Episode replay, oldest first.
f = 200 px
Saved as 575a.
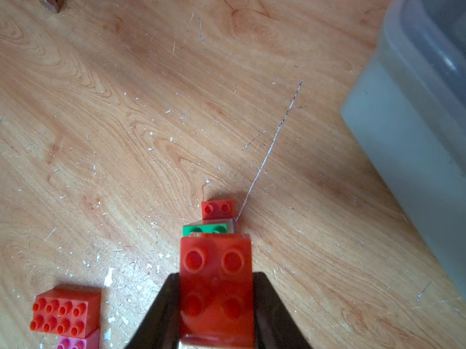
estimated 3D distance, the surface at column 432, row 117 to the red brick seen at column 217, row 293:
13.8 cm
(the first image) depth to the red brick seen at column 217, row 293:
8.0 cm
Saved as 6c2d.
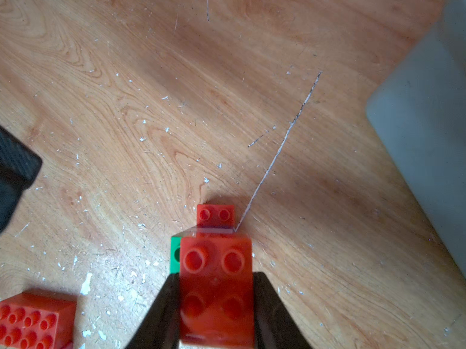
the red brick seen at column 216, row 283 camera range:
8.0 cm
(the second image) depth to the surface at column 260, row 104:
20.0 cm
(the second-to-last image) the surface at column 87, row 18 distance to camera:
27.0 cm
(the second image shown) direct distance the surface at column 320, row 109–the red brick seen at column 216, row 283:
17.5 cm
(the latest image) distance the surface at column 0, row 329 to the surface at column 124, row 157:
17.6 cm
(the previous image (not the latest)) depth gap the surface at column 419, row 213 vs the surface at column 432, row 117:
6.1 cm
